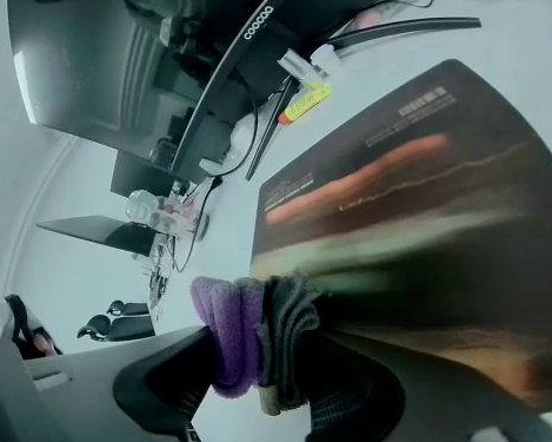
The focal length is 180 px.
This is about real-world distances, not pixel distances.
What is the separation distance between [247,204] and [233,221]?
41mm

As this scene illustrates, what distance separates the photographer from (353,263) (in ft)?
0.343

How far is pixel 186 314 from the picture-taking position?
0.336 meters

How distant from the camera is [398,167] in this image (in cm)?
10.2

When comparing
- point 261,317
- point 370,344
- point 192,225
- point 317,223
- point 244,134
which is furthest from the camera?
point 192,225

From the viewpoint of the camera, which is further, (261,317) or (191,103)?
(191,103)

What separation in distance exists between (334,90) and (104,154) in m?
3.545

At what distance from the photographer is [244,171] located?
31.9cm

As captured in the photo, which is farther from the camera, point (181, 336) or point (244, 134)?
point (244, 134)

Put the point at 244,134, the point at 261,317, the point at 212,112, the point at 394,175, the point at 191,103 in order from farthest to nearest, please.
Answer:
the point at 244,134
the point at 212,112
the point at 191,103
the point at 394,175
the point at 261,317

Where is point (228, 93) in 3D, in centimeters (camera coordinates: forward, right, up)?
(24.5, -6.9, 20.2)

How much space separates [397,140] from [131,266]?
320.8 centimetres

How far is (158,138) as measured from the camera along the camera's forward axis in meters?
0.263

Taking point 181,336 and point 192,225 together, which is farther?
point 192,225

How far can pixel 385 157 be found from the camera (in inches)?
4.37

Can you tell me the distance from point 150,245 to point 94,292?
2.794 metres

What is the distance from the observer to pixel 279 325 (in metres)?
0.082

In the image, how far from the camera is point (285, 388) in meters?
0.071

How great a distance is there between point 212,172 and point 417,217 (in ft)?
1.696

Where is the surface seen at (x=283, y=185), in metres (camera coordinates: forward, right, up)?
(0.196, 0.008, 0.039)

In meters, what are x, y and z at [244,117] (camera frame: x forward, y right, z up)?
(0.320, -0.058, 0.202)

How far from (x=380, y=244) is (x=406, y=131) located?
0.079 m

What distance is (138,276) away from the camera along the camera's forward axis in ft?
7.268
